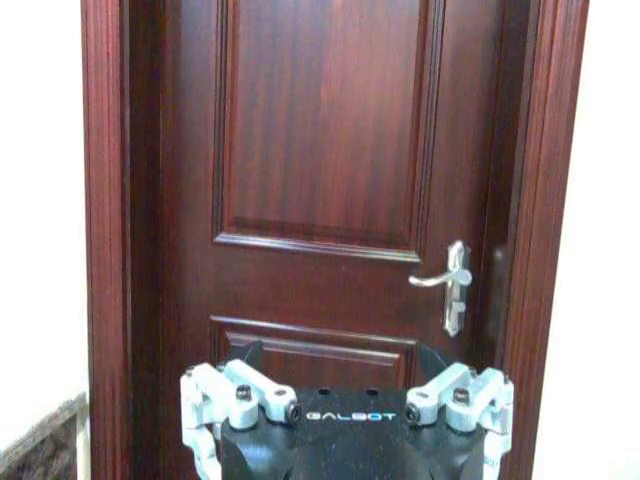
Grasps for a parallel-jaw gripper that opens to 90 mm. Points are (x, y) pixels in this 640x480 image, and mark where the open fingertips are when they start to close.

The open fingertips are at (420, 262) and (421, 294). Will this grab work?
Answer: Yes

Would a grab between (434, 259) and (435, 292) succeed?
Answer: Yes

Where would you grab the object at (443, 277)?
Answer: [[435, 264], [435, 287]]

